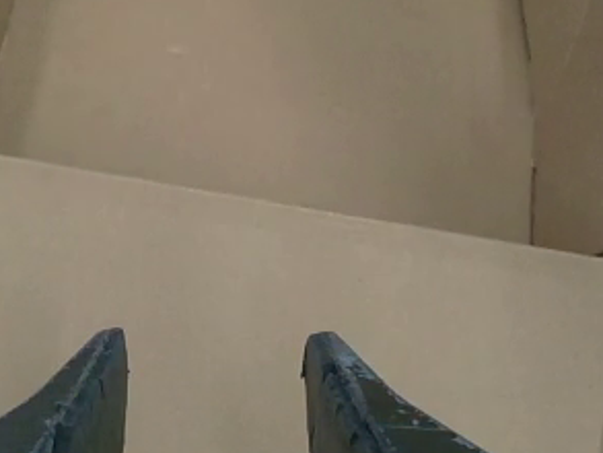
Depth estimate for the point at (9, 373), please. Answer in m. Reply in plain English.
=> 0.251 m from the camera.
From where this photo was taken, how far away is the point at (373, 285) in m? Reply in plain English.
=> The depth is 0.283 m.
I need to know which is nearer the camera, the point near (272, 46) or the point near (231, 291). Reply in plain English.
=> It looks like the point near (231, 291) is nearer.
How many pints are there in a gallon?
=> There are eight pints in a gallon.
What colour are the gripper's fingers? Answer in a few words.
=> Dark grey-blue
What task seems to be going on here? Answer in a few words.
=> Handling or reaching into a box
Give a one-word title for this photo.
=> Cardboard
